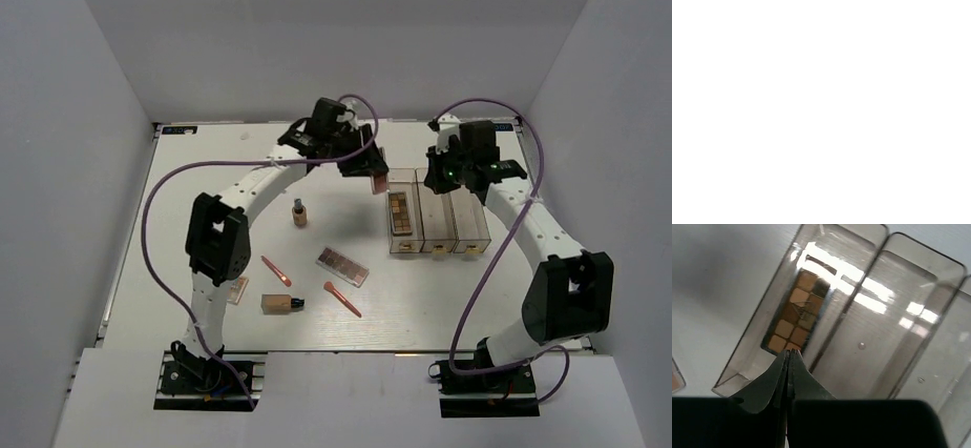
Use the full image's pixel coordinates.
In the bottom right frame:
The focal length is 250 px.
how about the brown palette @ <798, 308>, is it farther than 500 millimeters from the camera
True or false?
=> False
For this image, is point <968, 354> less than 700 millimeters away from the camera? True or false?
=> True
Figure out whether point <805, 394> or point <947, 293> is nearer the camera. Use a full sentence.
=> Looking at point <947, 293> and point <805, 394>, the camera sits closer to point <805, 394>.
